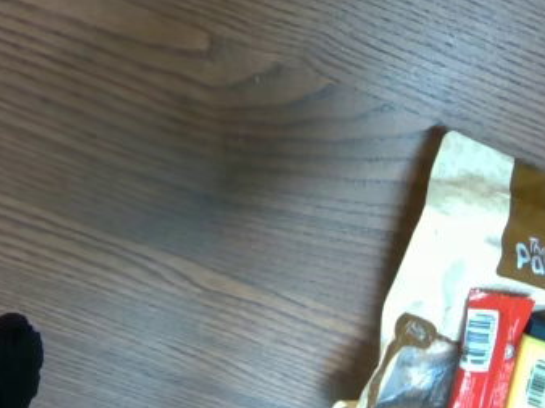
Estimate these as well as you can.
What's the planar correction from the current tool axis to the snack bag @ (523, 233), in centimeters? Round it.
right by 11cm, down by 8cm
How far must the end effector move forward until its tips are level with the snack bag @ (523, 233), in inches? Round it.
6in
